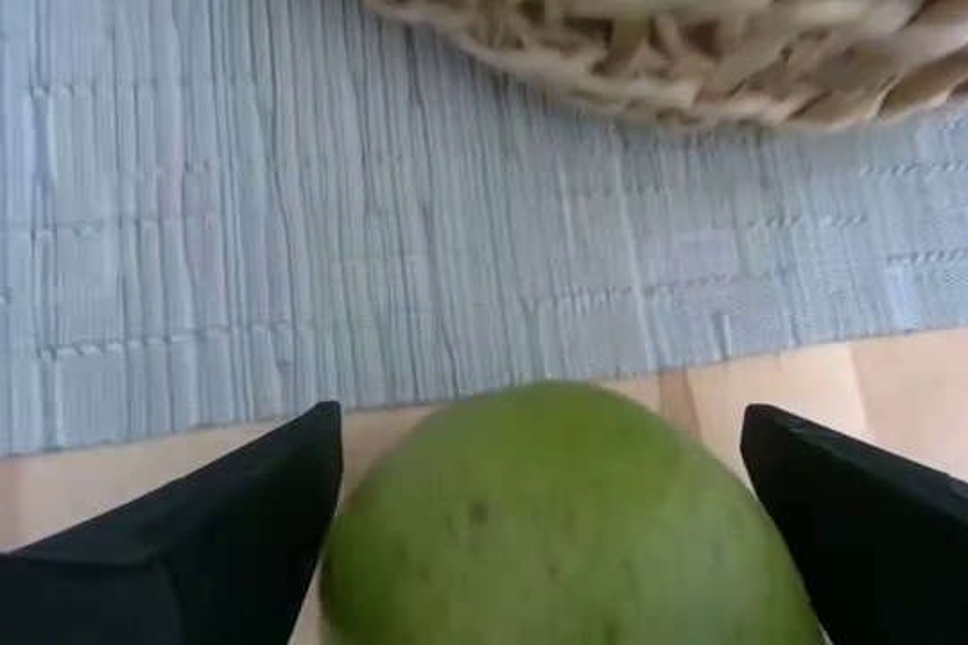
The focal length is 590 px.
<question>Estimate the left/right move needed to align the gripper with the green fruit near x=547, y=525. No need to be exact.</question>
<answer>For the green fruit near x=547, y=525: 4 millimeters left.</answer>
